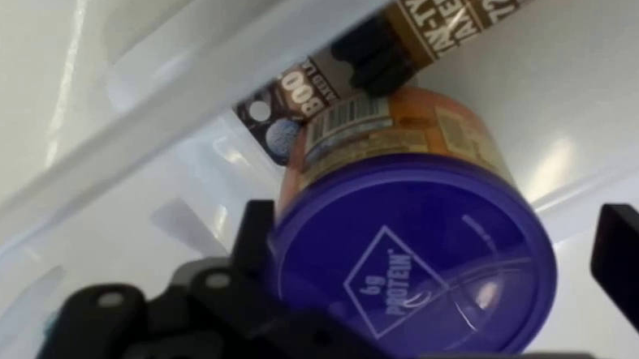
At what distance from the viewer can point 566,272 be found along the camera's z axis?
268 mm

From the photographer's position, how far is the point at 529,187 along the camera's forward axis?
250 millimetres

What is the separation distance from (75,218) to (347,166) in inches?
5.85

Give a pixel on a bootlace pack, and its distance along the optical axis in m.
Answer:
(447, 13), 0.194 m

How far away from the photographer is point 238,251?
130 millimetres

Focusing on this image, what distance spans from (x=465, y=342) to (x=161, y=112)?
0.470ft

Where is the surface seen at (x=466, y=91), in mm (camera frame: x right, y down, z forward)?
(57, -35, 232)

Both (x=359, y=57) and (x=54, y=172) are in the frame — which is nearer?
(x=359, y=57)

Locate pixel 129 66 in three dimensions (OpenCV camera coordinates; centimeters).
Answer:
(-7.5, -4.5, 23.4)

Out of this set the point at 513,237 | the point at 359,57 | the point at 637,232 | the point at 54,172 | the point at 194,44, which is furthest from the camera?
the point at 54,172

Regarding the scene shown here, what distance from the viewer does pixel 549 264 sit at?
0.181 m

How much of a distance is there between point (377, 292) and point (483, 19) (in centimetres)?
9.6

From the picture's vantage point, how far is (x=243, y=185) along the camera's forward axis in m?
0.256

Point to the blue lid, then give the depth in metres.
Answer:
(398,257), 0.185 metres

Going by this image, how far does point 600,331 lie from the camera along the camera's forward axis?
0.925 feet

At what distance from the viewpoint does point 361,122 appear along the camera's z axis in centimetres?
20.3

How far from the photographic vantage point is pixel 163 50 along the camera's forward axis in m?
0.231

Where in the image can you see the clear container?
(40,192)

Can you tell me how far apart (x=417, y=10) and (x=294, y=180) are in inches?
2.75

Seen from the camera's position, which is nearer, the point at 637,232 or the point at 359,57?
the point at 637,232
